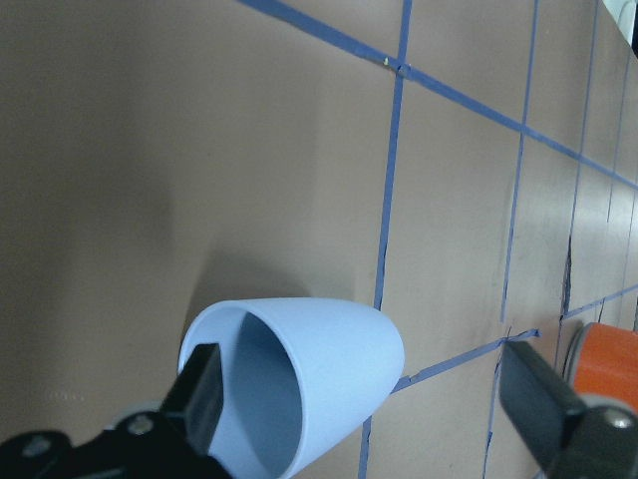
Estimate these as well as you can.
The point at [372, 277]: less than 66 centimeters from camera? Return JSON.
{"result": true}
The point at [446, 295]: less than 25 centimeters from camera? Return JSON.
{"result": false}
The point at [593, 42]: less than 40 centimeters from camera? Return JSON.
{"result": false}
